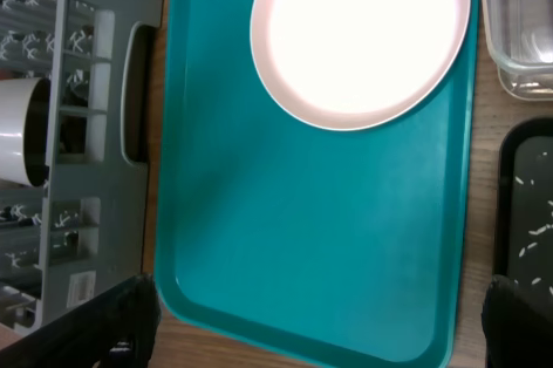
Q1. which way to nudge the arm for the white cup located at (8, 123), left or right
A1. left

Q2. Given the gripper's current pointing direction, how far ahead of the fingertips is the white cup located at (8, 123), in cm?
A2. 26.2 centimetres

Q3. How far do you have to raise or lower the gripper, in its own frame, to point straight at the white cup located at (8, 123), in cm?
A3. down: 4.9 centimetres

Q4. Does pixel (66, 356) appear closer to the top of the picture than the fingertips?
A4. no

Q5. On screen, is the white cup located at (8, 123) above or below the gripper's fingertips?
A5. above

